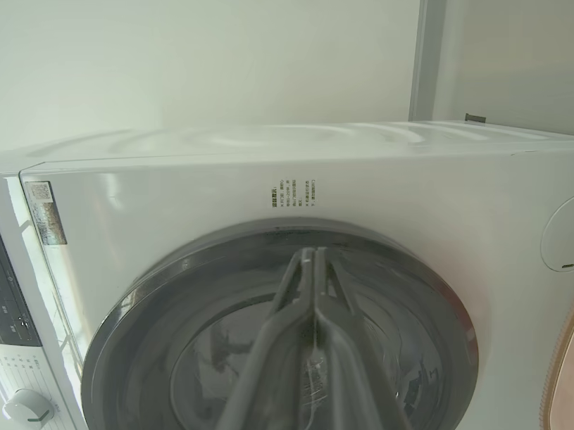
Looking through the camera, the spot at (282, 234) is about 370 mm away.
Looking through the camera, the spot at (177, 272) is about 377 mm away.
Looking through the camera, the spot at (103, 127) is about 917 mm away.
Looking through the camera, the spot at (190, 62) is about 883 mm away.
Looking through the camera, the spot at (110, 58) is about 873 mm away.
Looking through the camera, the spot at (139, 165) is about 371 mm away.
